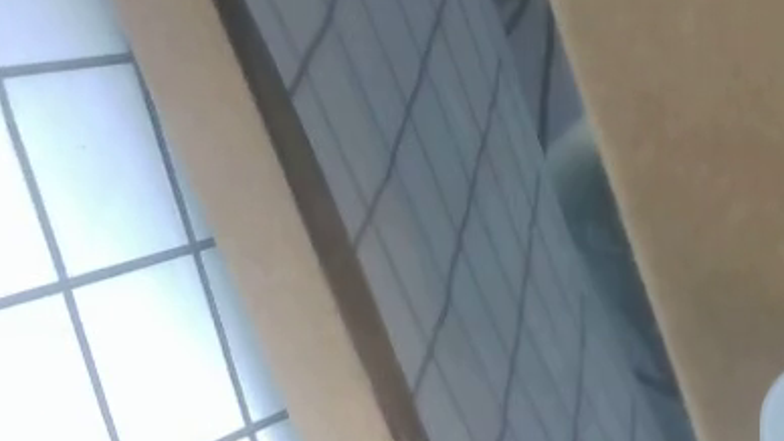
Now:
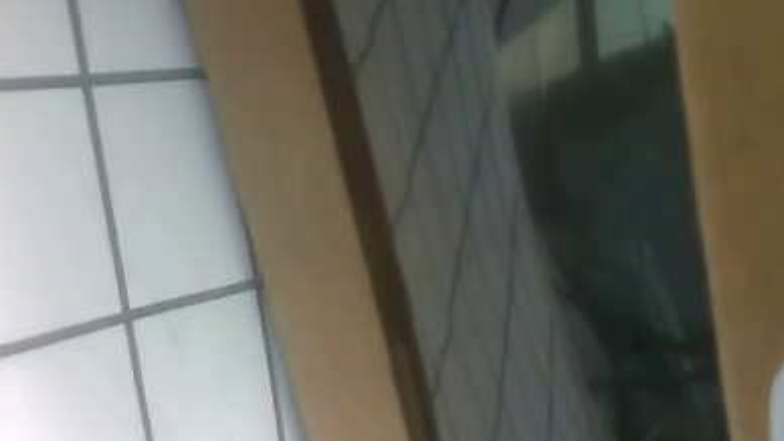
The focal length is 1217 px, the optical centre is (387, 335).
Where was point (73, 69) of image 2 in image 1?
[50, 280]
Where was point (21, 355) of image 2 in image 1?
out of view
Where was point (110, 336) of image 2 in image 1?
out of view
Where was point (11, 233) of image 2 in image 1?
[6, 437]
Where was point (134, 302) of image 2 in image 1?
out of view
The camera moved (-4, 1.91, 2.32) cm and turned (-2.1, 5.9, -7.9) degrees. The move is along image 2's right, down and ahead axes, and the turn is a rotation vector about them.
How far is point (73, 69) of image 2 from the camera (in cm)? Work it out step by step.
Same point in image 1: (50, 280)
Lens distortion: small
With the camera's turn undone = (50, 280) rotated by (2.1, -5.9, 7.9) degrees = (-76, 176)
Shift in x = -76 - 73 = -149 px
Pixels from centre = -76 - 387 = -463 px
Depth = (focal length * move right - pixels from centre * move ahead) / shift = (1217 * (-4) - (-463) * 2.32) / (-149) = (-4868 - (-1074.16)) / (-149) = -3793.84 / (-149) = 25.5 cm
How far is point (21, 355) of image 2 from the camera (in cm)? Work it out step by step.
Same point in image 1: out of view, so can't triangulate
Depth: about 23.7 cm
